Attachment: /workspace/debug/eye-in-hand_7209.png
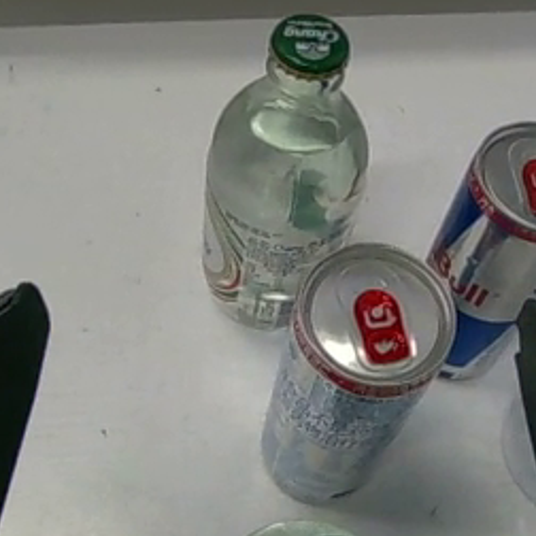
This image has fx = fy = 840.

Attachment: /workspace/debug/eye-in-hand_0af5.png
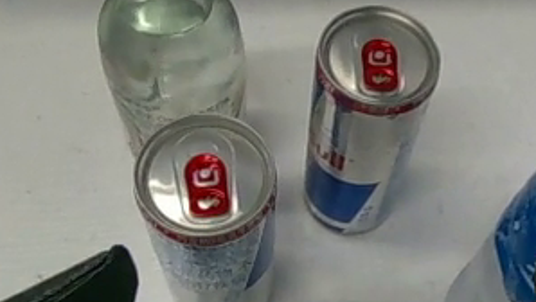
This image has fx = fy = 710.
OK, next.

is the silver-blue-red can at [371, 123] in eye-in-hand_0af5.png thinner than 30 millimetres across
no
